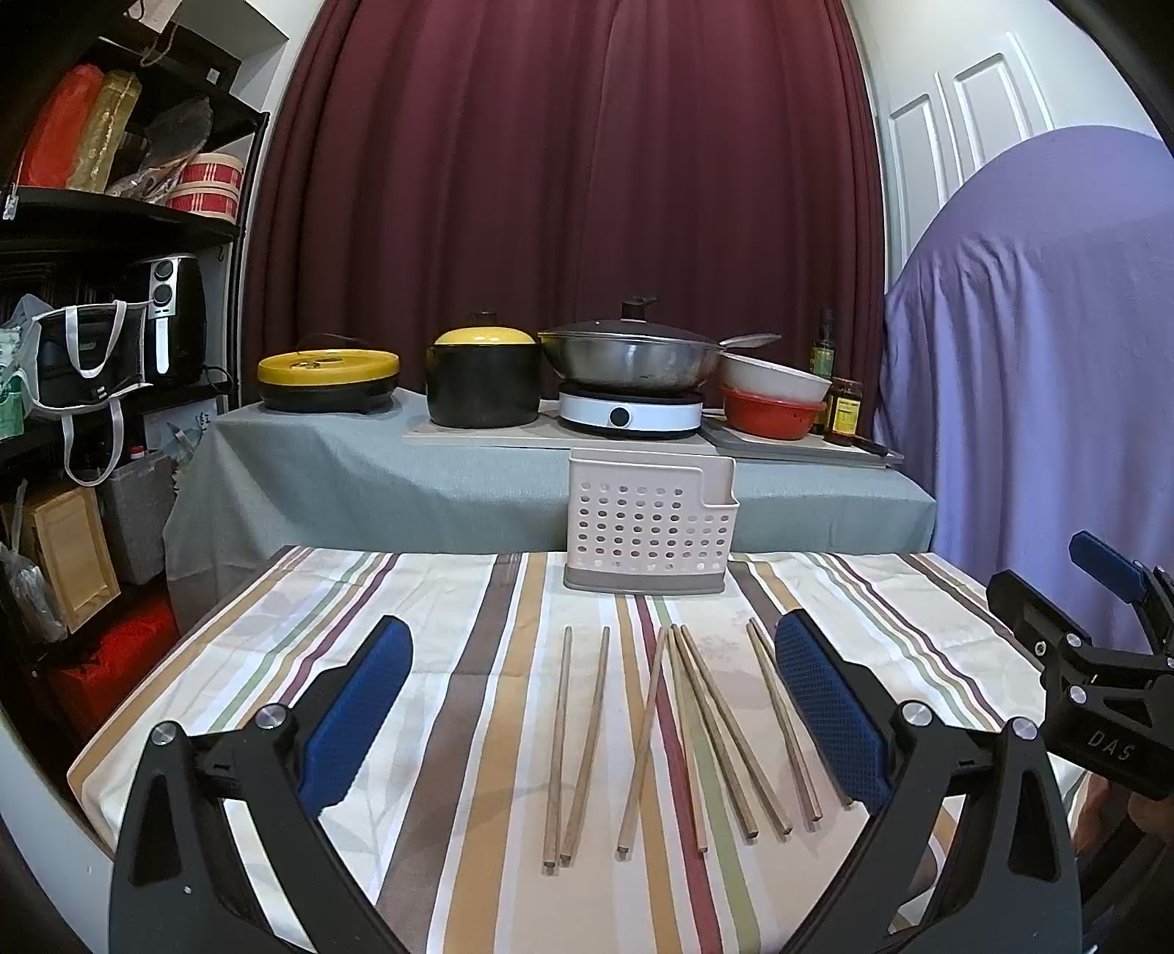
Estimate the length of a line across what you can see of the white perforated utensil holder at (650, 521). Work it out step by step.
Physical size ≈ 18.0 cm
Opposite edges: (568, 519), (733, 527)
Size in the image = √((733 − 568)² + (527 − 519)²) = 165 px
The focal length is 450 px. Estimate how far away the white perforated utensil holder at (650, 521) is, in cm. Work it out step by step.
Distance from the camera = focal length × physical size ÷ size in the image = 450 × 18.0 ÷ 165 = 49.1 cm
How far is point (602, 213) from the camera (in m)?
0.95
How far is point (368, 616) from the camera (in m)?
0.40
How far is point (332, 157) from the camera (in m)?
0.81
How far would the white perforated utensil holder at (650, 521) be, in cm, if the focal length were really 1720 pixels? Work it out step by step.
Distance from the camera = focal length × physical size ÷ size in the image = 1720 × 18.0 ÷ 165 = 187.6 cm
